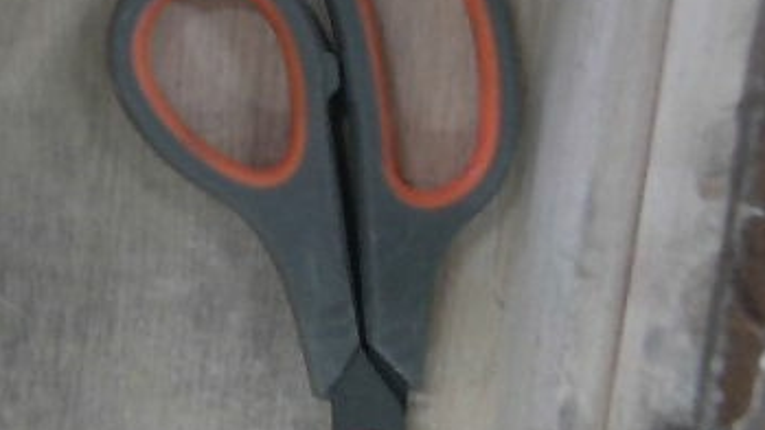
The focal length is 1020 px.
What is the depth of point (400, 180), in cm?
20.3
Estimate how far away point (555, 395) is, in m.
0.185
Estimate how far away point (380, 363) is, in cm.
20.7
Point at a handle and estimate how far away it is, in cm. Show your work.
Position in the image: (410, 222)
Edge pixels: (350, 128), (515, 104)
Size in pixels = √((515 − 350)² + (128 − 104)²) = 167 px
Physical size ≈ 3.3 cm
Depth = focal length × physical size ÷ size in pixels = 1020 × 3.3 ÷ 167 = 20.2 cm
